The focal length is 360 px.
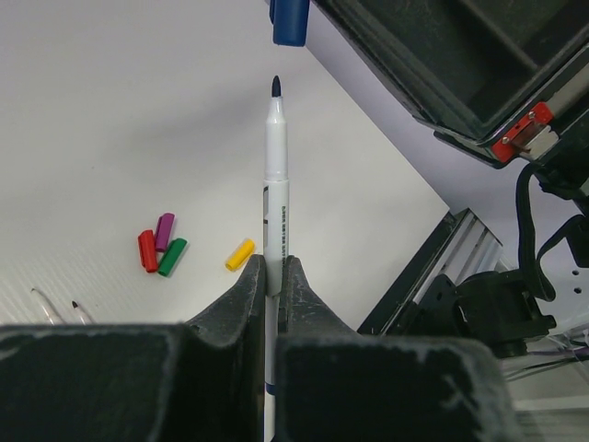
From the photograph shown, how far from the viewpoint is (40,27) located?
41.5 centimetres

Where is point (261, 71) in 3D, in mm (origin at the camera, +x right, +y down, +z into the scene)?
(-50, -242, 572)

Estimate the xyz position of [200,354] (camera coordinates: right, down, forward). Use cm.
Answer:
(-1.0, 1.5, 4.0)

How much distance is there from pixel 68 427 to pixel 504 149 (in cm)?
12.5

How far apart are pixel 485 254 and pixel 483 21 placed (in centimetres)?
60.7

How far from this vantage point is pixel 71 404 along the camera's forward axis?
30 millimetres

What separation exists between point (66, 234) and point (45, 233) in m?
0.016

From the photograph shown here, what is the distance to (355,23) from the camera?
0.352ft

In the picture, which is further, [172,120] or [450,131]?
[172,120]

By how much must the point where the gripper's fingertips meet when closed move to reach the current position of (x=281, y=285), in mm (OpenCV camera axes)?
(-5, 0, -40)

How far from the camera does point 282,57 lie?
617 millimetres

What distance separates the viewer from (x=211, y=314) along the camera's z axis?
88 millimetres

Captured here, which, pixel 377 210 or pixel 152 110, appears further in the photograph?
pixel 377 210

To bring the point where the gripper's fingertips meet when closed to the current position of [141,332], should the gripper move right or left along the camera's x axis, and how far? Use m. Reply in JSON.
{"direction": "left", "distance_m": 0.016}

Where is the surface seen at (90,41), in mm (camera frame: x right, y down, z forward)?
(-250, -224, 440)

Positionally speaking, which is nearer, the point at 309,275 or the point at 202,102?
the point at 309,275

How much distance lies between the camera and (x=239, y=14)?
0.617m

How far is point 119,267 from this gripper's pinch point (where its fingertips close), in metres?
0.248

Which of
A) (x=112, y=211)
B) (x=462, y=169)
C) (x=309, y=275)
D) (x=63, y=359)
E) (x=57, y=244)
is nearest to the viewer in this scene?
(x=63, y=359)

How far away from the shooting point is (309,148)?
53.9 cm

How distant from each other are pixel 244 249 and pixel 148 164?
142 mm

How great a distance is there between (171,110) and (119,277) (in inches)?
8.85

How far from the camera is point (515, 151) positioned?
11.2 centimetres

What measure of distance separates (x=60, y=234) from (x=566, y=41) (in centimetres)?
37.0

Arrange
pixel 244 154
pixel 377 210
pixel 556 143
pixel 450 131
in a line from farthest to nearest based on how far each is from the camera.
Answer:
pixel 377 210
pixel 244 154
pixel 450 131
pixel 556 143

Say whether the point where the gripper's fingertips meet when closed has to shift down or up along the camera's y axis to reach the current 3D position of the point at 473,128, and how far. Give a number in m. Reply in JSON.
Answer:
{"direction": "up", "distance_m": 0.048}

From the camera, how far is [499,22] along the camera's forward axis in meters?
0.103
